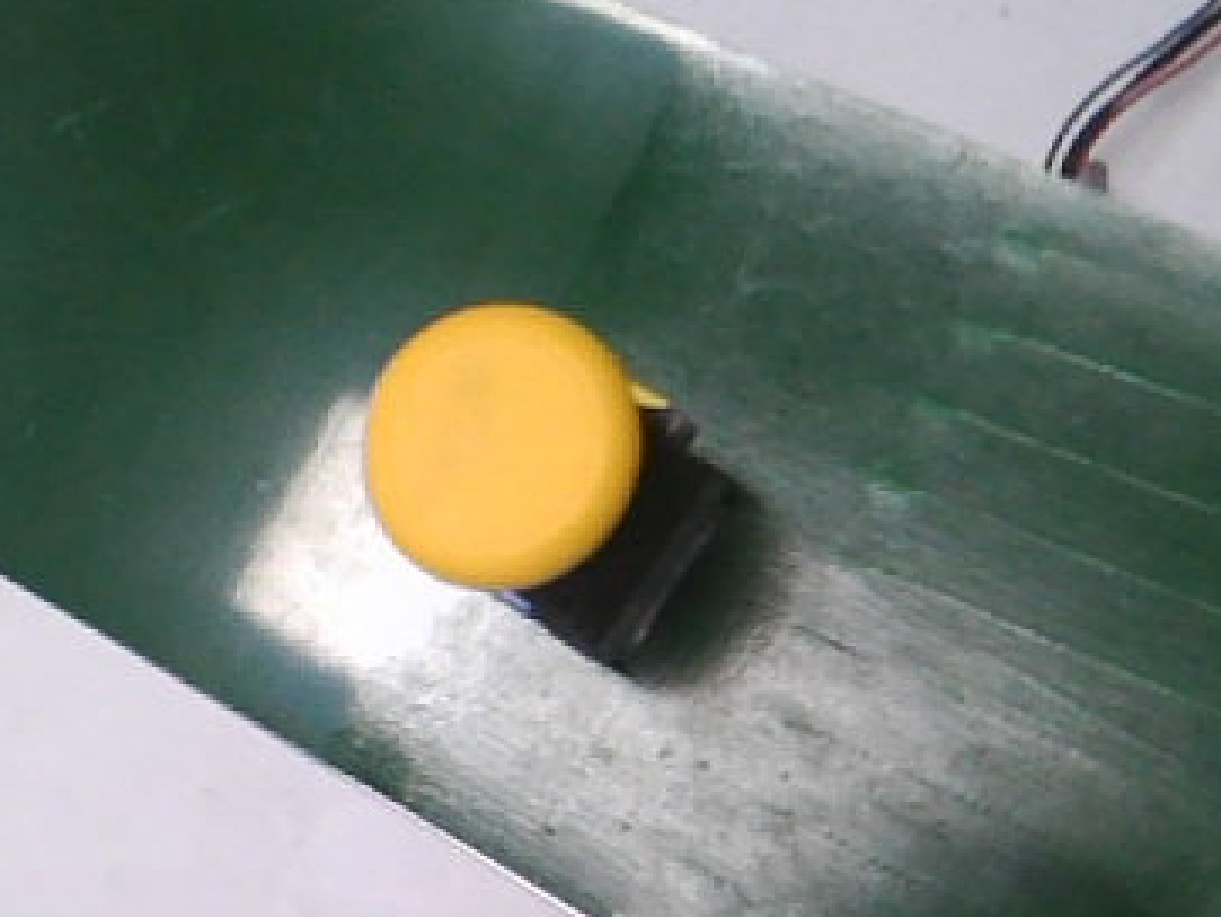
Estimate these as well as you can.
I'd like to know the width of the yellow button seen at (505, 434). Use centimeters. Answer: 3.6 centimeters
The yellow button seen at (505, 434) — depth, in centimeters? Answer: 21.1 centimeters
